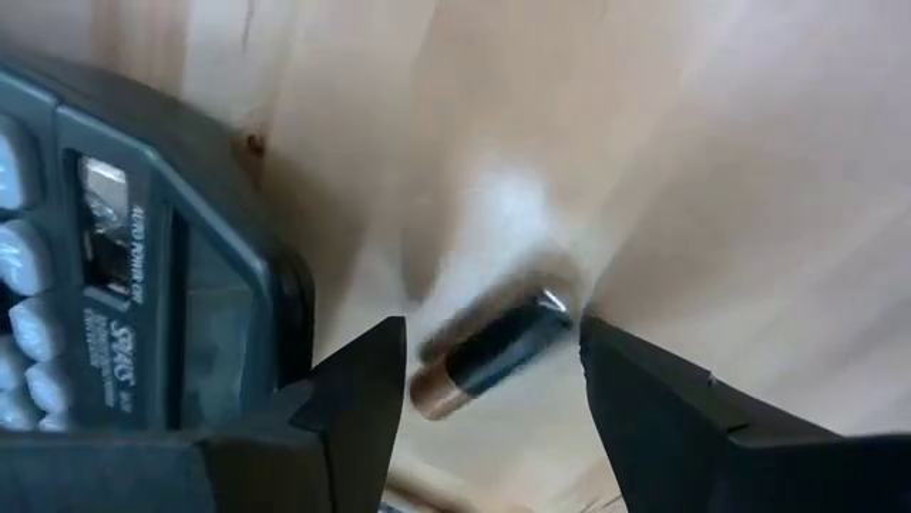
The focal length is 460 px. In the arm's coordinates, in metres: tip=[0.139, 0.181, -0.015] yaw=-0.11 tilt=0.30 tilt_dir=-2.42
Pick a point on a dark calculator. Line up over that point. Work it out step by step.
Dark calculator: pixel (98, 257)
Going straight down, the gripper lands at: (501, 340)
Error right in the image ≈ -0.073 m
Error up in the image ≈ 0.030 m
Image right, in the arm's axes = (cos(yaw), sin(yaw)) = (cos(-0.11), sin(-0.11)) = (0.994, -0.110)
Image up, in the arm's axes = (-sin(yaw), cos(yaw)) = (0.110, 0.994)
Move = error right · image right + error up · image up = -0.073 · (0.994, -0.110) + 0.030 · (0.110, 0.994) = (-0.069, 0.038) m
Goal = tip + move = (0.139, 0.181) + (-0.069, 0.038) = (0.070, 0.219) m
Length of the move = √((-0.069)² + 0.038²) = 0.079 m
Lined up to begin with (within 0.02 m)? 0.079 ≥ 0.02, so no
